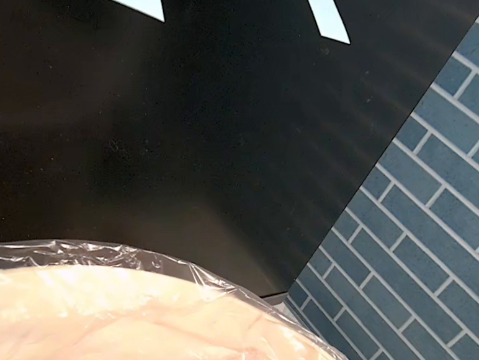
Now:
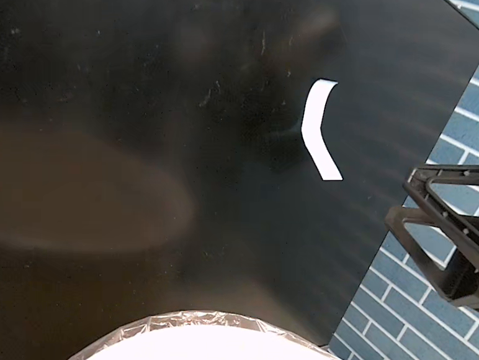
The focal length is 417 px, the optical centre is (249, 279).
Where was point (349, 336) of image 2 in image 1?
[309, 278]
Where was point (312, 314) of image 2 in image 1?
[271, 251]
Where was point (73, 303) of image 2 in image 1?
out of view
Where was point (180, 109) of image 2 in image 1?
out of view
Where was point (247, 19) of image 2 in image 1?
out of view
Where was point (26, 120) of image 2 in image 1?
out of view
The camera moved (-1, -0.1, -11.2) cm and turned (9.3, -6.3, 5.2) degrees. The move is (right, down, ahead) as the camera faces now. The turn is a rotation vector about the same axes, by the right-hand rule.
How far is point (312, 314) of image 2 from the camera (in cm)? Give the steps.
In image 1: (271, 251)
Lens distortion: small
Without the rotation = (271, 251) rotated by (-9.3, 6.3, -5.2) degrees = (318, 315)
Disparity in x = 318 - 312 = 6 px, too small to triangulate
Depth by eye: about 47.4 cm
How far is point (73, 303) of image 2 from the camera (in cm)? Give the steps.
In image 1: out of view, so can't triangulate
Depth by eye: about 27.8 cm
